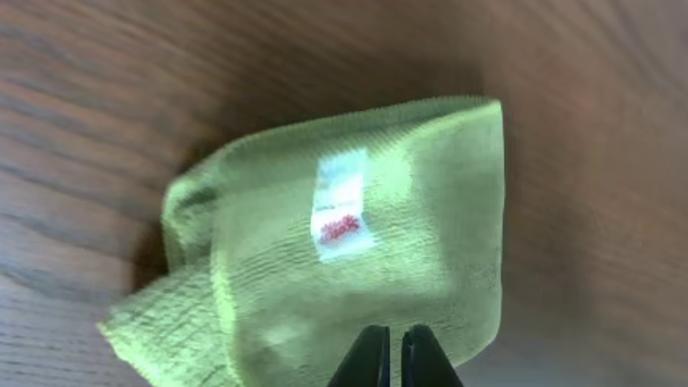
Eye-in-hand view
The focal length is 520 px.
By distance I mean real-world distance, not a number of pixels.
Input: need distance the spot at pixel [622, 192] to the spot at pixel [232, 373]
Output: about 273 millimeters
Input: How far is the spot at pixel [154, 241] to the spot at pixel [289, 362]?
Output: about 70 millimeters
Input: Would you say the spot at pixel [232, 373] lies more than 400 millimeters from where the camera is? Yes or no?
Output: no
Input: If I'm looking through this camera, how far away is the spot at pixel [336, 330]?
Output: about 206 millimeters
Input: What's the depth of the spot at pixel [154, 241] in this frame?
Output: about 209 millimeters
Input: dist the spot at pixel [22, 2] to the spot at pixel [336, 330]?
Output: about 159 millimeters
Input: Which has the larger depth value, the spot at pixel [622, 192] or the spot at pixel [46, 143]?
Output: the spot at pixel [622, 192]
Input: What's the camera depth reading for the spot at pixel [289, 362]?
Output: about 200 millimeters
